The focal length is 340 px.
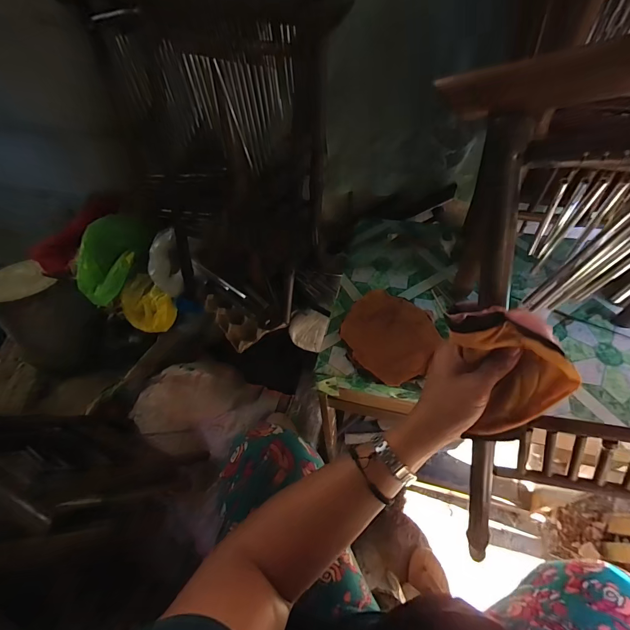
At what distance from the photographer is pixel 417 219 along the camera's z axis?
2.639 ft

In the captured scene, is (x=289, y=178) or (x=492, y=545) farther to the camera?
(x=492, y=545)

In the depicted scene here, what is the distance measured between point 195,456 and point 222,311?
0.404m

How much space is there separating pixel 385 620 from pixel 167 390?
2.611 feet

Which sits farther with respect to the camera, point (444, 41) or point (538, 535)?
point (538, 535)

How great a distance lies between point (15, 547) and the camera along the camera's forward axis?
1.876 ft

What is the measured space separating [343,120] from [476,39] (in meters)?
0.250

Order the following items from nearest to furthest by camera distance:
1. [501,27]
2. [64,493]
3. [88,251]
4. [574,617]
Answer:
[574,617], [501,27], [64,493], [88,251]

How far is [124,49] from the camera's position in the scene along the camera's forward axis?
59.9 centimetres

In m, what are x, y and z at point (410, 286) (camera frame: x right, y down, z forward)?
(0.176, -0.052, 0.626)

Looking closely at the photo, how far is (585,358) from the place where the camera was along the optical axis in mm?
519

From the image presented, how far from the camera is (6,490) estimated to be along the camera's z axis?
1.596 ft

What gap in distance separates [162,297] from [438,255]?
2.011 ft

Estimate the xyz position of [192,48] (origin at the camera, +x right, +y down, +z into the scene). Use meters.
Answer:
(-0.197, -0.431, 0.549)

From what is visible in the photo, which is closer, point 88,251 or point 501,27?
point 501,27

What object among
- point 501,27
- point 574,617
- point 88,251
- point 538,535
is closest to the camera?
point 574,617

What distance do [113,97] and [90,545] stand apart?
0.901 metres

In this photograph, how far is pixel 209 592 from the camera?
281mm

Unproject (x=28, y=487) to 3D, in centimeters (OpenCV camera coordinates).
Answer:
(-42.8, 25.8, 50.6)

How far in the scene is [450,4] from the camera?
508mm

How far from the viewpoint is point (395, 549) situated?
34.06 inches

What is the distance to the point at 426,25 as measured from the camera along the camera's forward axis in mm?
534

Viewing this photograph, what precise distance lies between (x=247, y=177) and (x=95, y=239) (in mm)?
420
